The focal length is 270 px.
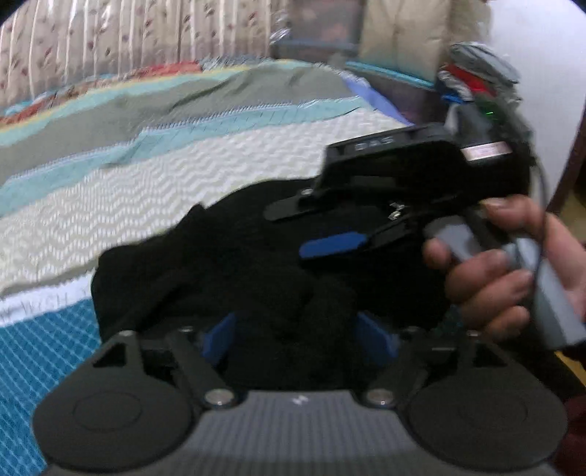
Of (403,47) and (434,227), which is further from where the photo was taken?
(403,47)

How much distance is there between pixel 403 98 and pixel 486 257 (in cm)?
79.7

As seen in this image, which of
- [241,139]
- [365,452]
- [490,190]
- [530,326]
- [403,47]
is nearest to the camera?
[365,452]

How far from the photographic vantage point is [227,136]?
1.690 feet

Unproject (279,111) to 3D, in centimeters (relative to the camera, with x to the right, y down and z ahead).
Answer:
(-5.5, -34.6, 61.0)

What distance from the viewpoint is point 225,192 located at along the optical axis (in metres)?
0.354

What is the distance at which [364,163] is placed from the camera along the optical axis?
0.139 metres

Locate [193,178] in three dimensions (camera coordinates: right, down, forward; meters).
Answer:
(-0.165, -0.112, 0.385)

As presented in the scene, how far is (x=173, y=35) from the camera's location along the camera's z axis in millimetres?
855

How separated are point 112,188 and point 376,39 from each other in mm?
864

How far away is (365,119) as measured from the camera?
2.047ft

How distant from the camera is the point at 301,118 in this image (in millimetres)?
622

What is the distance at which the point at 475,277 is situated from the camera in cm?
12.9

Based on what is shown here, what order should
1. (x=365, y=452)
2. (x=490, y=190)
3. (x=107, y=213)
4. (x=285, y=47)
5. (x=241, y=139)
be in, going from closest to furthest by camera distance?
(x=365, y=452), (x=490, y=190), (x=107, y=213), (x=241, y=139), (x=285, y=47)

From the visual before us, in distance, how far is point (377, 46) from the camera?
2.240 ft

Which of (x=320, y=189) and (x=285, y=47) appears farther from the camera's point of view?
(x=285, y=47)

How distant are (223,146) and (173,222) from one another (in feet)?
0.764

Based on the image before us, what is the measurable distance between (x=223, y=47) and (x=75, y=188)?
1.135m

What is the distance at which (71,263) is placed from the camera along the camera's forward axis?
0.240 metres

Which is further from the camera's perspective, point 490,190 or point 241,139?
point 241,139

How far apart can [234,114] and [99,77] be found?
877 millimetres

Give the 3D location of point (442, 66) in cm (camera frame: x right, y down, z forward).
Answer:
(40.8, -53.8, 57.8)

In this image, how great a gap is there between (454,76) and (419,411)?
83.6 cm
